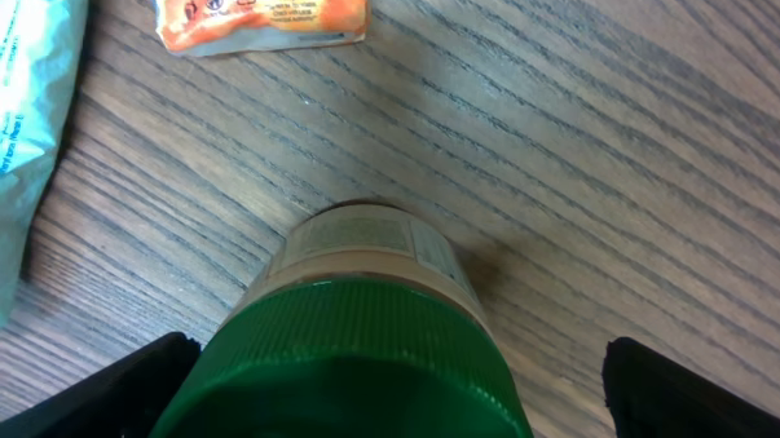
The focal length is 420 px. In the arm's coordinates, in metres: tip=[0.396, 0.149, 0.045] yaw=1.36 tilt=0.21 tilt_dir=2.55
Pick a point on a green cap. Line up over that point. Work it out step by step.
Green cap: pixel (349, 358)
Going straight down, the gripper lands at: (399, 270)
Offset right in the image ~ -0.011 m
Offset up in the image ~ 0.020 m (measured parallel to the ground, though from here the point appears below the landing spot)
Image right, in the arm's axes = (cos(yaw), sin(yaw)) = (cos(1.36), sin(1.36)) = (0.209, 0.978)
Image up, in the arm's axes = (-sin(yaw), cos(yaw)) = (-0.978, 0.209)
Move = offset right * image right + offset up * image up = -0.011 * (0.209, 0.978) + 0.020 * (-0.978, 0.209) = (-0.022, -0.007) m
Target = tip + move = (0.396, 0.149) + (-0.022, -0.007) = (0.374, 0.142) m
Distance to move = sqrt((-0.022)**2 + (-0.007)**2) = 0.023 m
Lined up already (within 0.02 m)? 0.023 >= 0.02, so no
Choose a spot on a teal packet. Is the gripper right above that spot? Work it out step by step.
Teal packet: pixel (44, 4)
Going straight down, the gripper lands at: (399, 270)
Offset right in the image ~ -0.090 m
Offset up in the image ~ 0.080 m
Image right, in the arm's axes = (cos(yaw), sin(yaw)) = (cos(1.36), sin(1.36)) = (0.209, 0.978)
Image up, in the arm's axes = (-sin(yaw), cos(yaw)) = (-0.978, 0.209)
Move = offset right * image right + offset up * image up = -0.090 * (0.209, 0.978) + 0.080 * (-0.978, 0.209) = (-0.097, -0.071) m
Target = tip + move = (0.396, 0.149) + (-0.097, -0.071) = (0.299, 0.078) m
Distance to move = sqrt((-0.097)**2 + (-0.071)**2) = 0.120 m
Lined up (within 0.02 m)? 0.120 >= 0.02, so no
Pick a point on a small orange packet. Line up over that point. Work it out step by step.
Small orange packet: pixel (228, 12)
Going straight down, the gripper lands at: (399, 270)
Offset right in the image ~ -0.042 m
Offset up in the image ~ 0.076 m
Image right, in the arm's axes = (cos(yaw), sin(yaw)) = (cos(1.36), sin(1.36)) = (0.209, 0.978)
Image up, in the arm's axes = (-sin(yaw), cos(yaw)) = (-0.978, 0.209)
Move = offset right * image right + offset up * image up = -0.042 * (0.209, 0.978) + 0.076 * (-0.978, 0.209) = (-0.083, -0.025) m
Target = tip + move = (0.396, 0.149) + (-0.083, -0.025) = (0.313, 0.124) m
Distance to move = sqrt((-0.083)**2 + (-0.025)**2) = 0.087 m
Lined up already (within 0.02 m)? 0.087 >= 0.02, so no
